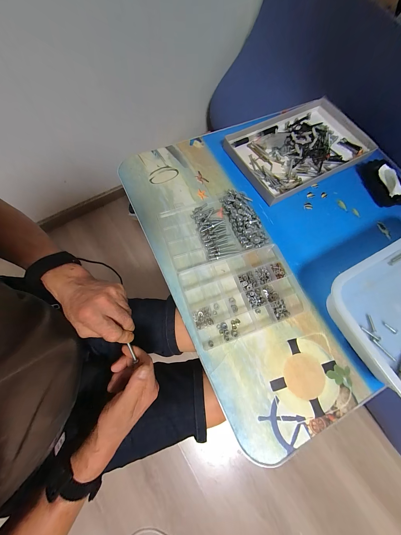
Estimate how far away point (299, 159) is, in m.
0.42
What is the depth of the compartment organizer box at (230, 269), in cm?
34.1
